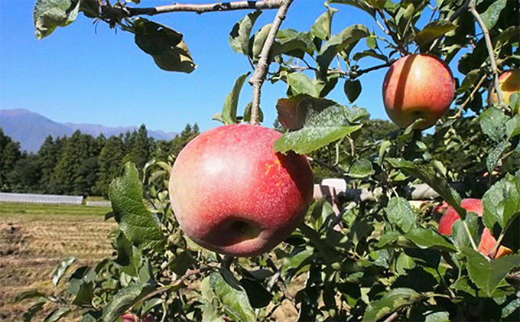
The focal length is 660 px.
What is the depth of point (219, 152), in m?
0.43
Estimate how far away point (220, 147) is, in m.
0.43
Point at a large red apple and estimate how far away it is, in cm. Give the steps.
Pixel: (239, 190)
Opposite edges: (170, 183), (311, 196)
Size in pixels = sqrt((311 - 170)^2 + (196 - 183)^2) = 142 px
Physical size ≈ 9.2 cm
Distance from the camera = focal length * physical size / size in pixels = 660 * 9.2 / 142 = 42.8 cm
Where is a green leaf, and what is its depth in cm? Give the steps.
Pixel: (134, 210)
Opposite edges: (125, 164), (148, 247)
Size in pixels = sqrt((148 - 125)^2 + (247 - 164)^2) = 86 px
Physical size ≈ 6.1 cm
Distance from the camera = focal length * physical size / size in pixels = 660 * 6.1 / 86 = 46.8 cm
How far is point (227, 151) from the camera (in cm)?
43.1
